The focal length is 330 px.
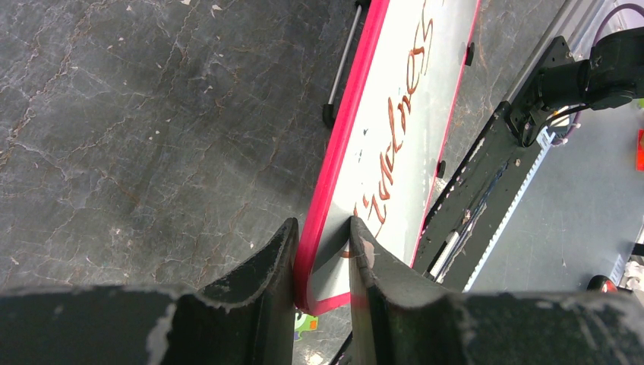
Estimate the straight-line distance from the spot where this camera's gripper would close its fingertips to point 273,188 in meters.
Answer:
0.185

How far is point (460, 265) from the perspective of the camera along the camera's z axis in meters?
0.451

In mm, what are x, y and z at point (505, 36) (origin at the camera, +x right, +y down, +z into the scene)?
(264, -218, 482)

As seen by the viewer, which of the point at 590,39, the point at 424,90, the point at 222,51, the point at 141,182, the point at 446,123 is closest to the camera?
the point at 424,90

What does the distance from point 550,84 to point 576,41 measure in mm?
163

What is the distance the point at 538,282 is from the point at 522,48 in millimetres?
381

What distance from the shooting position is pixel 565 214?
57.5 centimetres

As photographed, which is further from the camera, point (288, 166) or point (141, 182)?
point (288, 166)

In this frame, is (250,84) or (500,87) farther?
(500,87)

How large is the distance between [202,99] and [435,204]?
12.07 inches

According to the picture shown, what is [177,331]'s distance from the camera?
3.4cm

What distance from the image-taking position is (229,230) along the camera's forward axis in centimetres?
30.9

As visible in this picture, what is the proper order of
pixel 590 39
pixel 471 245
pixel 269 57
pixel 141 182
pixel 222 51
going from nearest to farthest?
pixel 141 182
pixel 222 51
pixel 269 57
pixel 471 245
pixel 590 39

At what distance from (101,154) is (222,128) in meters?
0.097

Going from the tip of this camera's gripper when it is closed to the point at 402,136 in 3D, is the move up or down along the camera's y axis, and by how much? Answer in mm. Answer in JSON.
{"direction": "up", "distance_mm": 47}

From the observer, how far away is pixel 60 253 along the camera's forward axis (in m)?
0.249

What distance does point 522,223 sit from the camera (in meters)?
0.517

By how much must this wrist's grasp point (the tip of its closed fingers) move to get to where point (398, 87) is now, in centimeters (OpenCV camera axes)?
(3.8, -6.7, 1.8)

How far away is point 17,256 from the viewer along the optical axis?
23.8 centimetres

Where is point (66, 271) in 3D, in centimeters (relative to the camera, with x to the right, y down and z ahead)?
(-20.2, 6.8, 25.1)

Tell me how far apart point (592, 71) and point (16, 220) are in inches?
24.82

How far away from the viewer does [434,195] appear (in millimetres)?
429

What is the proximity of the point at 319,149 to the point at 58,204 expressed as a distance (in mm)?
227

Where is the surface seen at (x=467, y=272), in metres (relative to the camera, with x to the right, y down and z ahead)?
(0.197, 0.125, 0.458)

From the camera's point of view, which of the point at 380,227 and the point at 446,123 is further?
the point at 446,123

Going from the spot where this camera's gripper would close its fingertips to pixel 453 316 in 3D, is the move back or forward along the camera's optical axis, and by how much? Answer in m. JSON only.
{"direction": "back", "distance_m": 0.114}

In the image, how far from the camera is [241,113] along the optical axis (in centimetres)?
30.8
